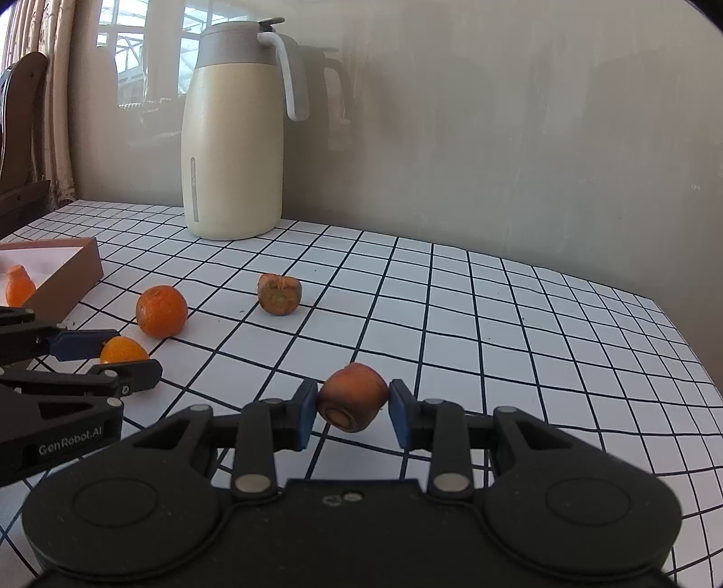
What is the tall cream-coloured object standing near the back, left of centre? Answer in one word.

Jug

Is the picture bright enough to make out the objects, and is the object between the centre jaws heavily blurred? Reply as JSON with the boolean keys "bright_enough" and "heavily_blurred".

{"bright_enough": true, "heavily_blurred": false}

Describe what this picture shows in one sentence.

A black gripper holds a round reddish-brown object above a white surface with a black grid pattern, with a few small orange and brown objects and a second gripper nearby.

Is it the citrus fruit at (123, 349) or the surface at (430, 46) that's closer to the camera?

citrus fruit at (123, 349)

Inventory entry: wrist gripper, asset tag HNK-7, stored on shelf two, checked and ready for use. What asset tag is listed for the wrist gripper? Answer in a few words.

HNK-7

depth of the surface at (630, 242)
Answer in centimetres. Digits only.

37.3

